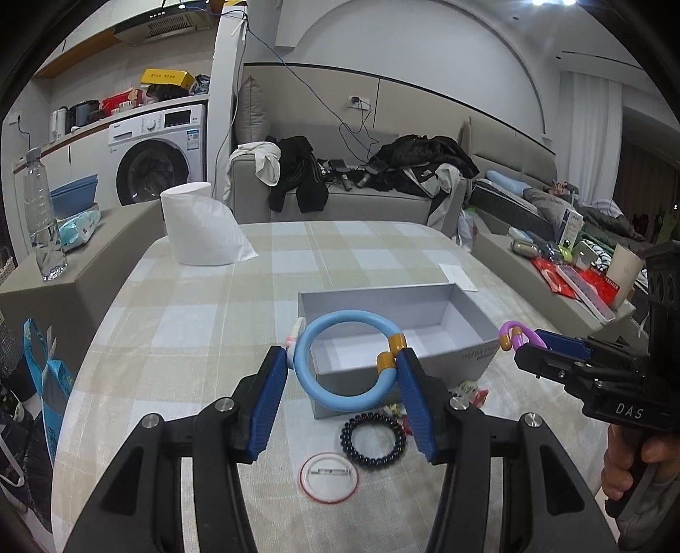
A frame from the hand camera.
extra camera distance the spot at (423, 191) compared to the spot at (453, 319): 110.1 cm.
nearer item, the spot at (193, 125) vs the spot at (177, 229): The spot at (177, 229).
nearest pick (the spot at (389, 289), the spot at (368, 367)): The spot at (368, 367).
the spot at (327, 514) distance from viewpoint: 13.0 cm.
